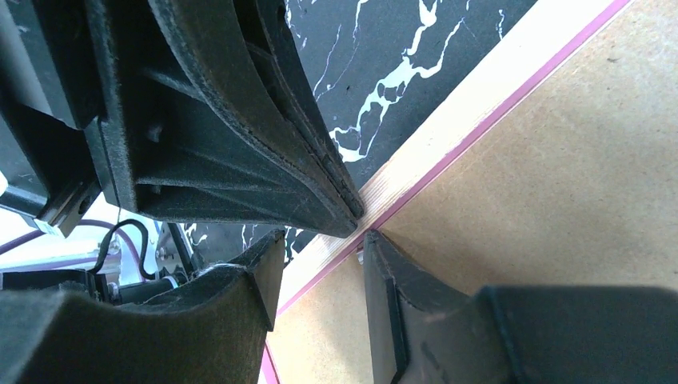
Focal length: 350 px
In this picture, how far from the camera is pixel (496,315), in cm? About 3.4 cm from the camera.
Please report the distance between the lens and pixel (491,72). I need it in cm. The camera is 10.6 cm from pixel (491,72).
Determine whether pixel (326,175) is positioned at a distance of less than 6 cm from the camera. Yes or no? no
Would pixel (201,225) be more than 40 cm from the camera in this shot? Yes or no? no
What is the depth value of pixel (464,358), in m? It's about 0.042 m away.
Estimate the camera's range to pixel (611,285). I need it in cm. Roughly 9.2 cm from the viewpoint.
